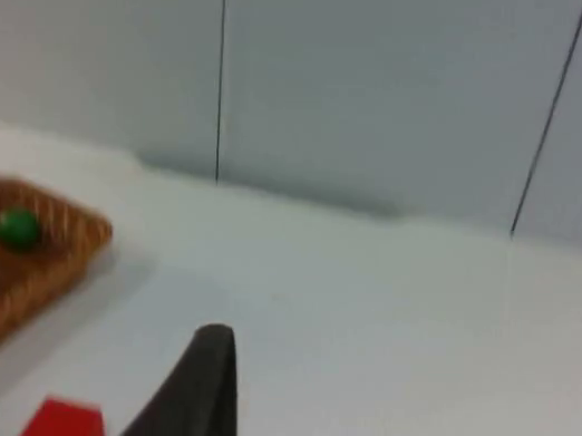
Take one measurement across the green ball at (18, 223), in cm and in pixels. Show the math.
Real size ≈ 4.4 cm
Edges: (18, 209), (18, 249)
Size in pixels = 249 - 209 = 40 px
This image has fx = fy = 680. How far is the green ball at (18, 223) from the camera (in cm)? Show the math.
Depth = focal length · real size / size in pixels = 680 · 4.4 / 40 = 74.8 cm
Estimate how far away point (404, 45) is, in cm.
78.0
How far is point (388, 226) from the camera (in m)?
0.863
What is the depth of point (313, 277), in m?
0.760
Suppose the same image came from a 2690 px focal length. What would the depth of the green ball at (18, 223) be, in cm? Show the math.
Depth = focal length · real size / size in pixels = 2690 · 4.4 / 40 = 295.9 cm
